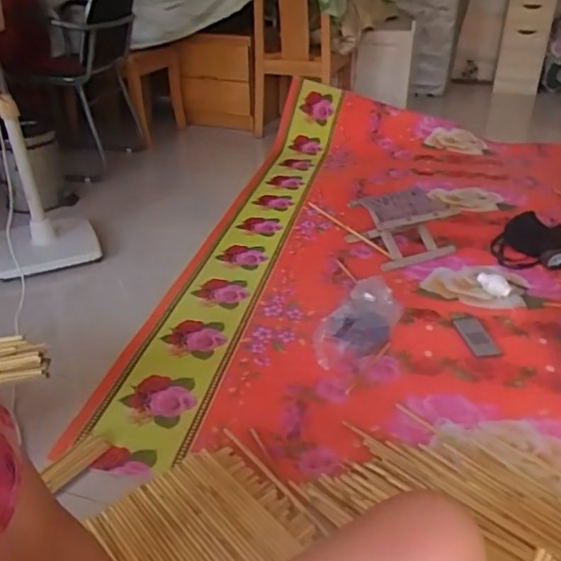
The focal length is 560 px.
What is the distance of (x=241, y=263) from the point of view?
1.828 m

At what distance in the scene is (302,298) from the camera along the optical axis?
1.643m

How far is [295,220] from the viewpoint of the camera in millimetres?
2068

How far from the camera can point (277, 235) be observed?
2.006 meters

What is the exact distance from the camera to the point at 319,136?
2.787m

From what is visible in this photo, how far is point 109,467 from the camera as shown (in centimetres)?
110.0

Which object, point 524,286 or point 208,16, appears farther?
point 208,16

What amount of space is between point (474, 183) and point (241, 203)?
1.044 m

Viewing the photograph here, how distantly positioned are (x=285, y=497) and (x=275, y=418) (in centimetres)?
21.7

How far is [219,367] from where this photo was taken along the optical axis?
1376 millimetres

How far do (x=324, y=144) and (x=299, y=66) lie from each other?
0.388 metres

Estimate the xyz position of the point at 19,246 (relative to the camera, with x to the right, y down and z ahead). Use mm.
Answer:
(-856, -113, 1836)

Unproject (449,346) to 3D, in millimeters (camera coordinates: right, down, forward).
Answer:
(436, 171, 1446)

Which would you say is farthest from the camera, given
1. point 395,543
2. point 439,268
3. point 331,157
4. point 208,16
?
point 331,157

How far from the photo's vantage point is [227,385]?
1.318 metres

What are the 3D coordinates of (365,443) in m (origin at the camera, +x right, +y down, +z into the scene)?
(0.175, 0.335, 1.150)

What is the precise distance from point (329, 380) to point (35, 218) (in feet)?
3.881

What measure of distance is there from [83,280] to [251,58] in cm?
150.9

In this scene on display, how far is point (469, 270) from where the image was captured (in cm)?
179.0

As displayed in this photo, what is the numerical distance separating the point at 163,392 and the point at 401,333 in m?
0.632

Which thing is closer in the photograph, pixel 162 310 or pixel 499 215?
pixel 162 310

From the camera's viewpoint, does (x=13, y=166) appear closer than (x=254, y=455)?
No

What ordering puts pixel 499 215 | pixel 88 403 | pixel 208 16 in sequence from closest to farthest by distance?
pixel 88 403, pixel 499 215, pixel 208 16
